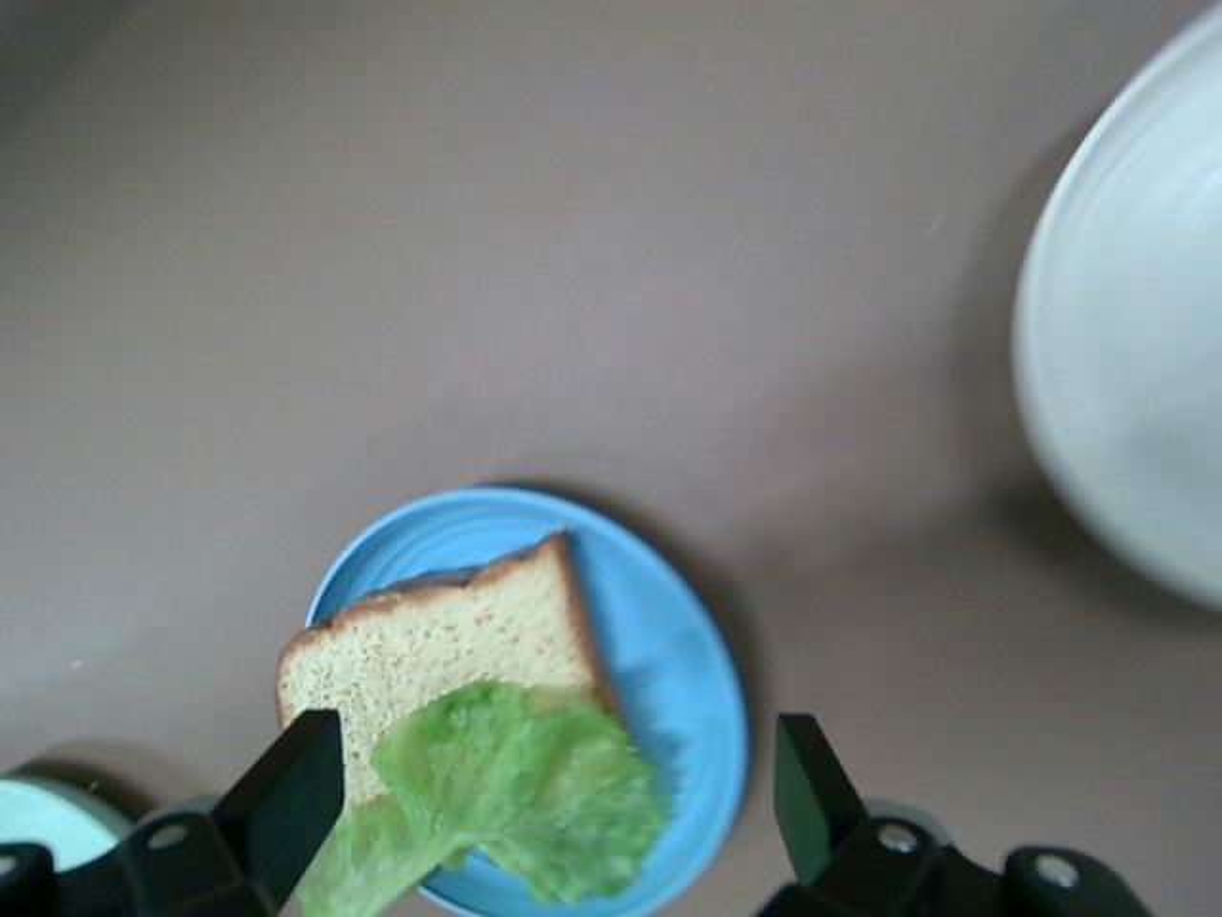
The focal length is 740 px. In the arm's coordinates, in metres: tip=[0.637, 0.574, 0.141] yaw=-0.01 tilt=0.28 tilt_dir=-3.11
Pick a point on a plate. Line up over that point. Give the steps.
Plate: at (667, 652)
Spot straight below the gripper: (677, 575)
Error right in the picture ≈ -0.008 m
Error up in the picture ≈ -0.038 m
Picture right, in the arm's axes = (cos(yaw), sin(yaw)) = (cos(-0.01), sin(-0.01)) = (1.000, -0.010)
Picture up, in the arm's axes = (-sin(yaw), cos(yaw)) = (0.010, 1.000)
Move = error right * picture right + error up * picture up = -0.008 * (1.000, -0.010) + (-0.038) * (0.010, 1.000) = (-0.008, -0.038) m
New position = tip + move = (0.637, 0.574) + (-0.008, -0.038) = (0.629, 0.536) m
Distance to move = sqrt((-0.008)^2 + (-0.038)^2) = 0.039 m
Lined up to begin with (within 0.02 m)? 0.039 >= 0.02, so no
